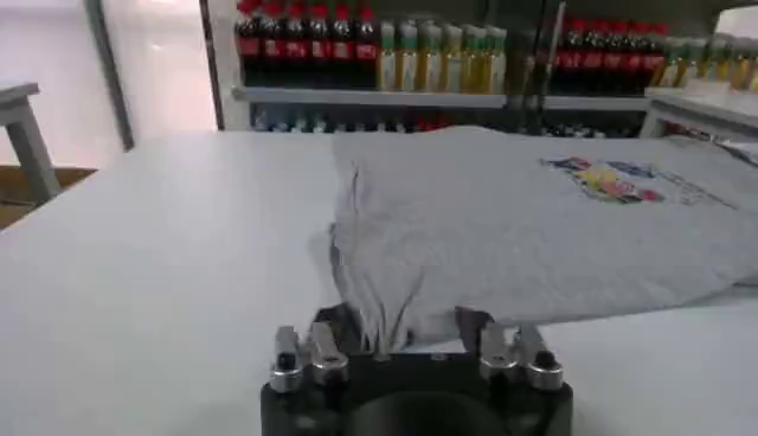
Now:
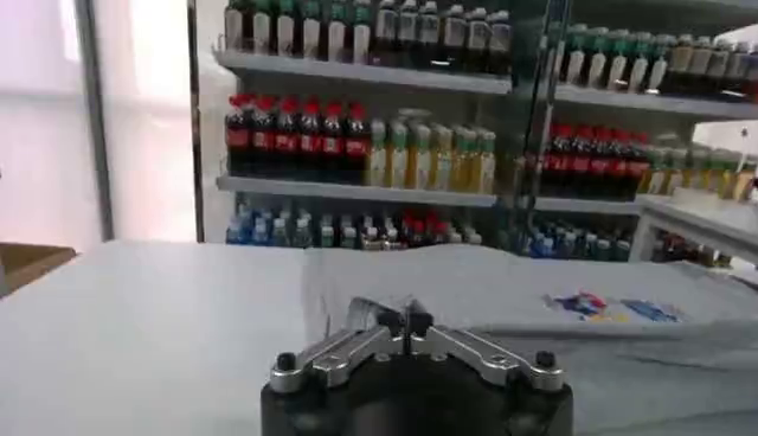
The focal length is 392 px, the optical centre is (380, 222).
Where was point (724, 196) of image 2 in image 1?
[739, 86]
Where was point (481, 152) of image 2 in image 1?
[491, 51]
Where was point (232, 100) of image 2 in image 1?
[240, 6]
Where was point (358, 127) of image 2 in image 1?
[367, 30]
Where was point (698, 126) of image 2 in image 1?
[724, 12]
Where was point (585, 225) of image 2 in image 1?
[593, 124]
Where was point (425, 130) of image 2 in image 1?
[435, 30]
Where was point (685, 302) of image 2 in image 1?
[663, 163]
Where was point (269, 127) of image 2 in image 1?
[279, 34]
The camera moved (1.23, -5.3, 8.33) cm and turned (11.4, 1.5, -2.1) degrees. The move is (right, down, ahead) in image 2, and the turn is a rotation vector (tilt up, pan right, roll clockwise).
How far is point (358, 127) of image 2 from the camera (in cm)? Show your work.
In image 1: (367, 30)
Lens distortion: small
Without the rotation = (367, 30) rotated by (-11.4, -1.5, 2.1) degrees = (363, 119)
Parallax in y = 119 - 127 = -8 px, too small to triangulate
Depth by eye ≈ 121.1 cm
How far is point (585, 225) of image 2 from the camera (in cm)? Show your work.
In image 1: (593, 124)
Lens distortion: small
Without the rotation = (593, 124) rotated by (-11.4, -1.5, 2.1) degrees = (576, 212)
Parallax in y = 212 - 225 = -13 px
Pixels from centre = 212 - 222 = -10 px
Depth = (focal length × move down - pixels from centre × move ahead) / parallax = (392 × (-5.3) - (-10) × 8.33) / (-13) = (-2077.6 - (-83.3)) / (-13) = -1994.3 / (-13) = 153.4 cm
